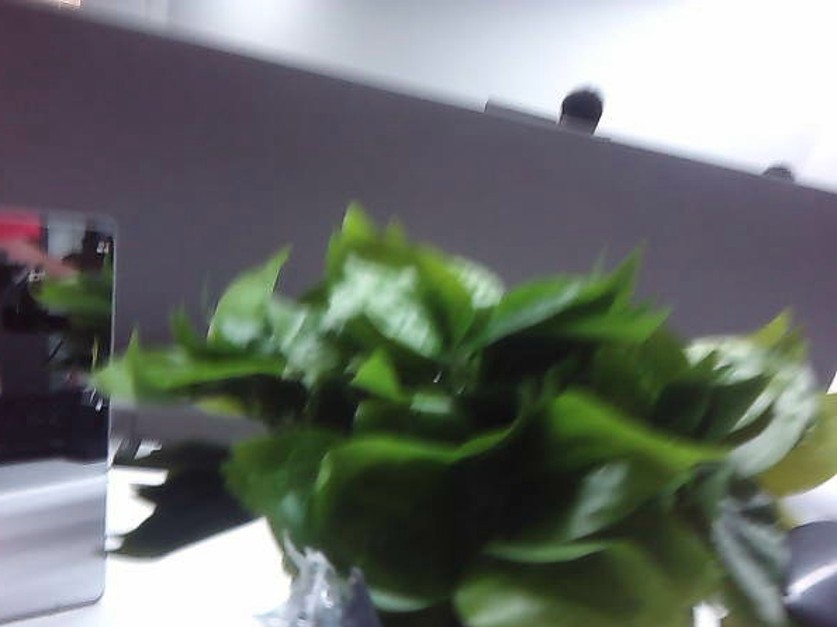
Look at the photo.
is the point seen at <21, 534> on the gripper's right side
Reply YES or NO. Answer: NO.
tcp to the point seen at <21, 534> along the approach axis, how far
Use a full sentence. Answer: The remaining forward travel before the fingers are even with the point seen at <21, 534> is 215 mm.
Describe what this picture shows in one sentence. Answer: A blurry, tilted view of a bushy green plant on a white surface in front of a grey partition, with the edge of a silver-framed, reflective screen on the left.
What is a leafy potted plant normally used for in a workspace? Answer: It is normally used as decoration to freshen up the space.
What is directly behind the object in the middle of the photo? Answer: A grey partition panel
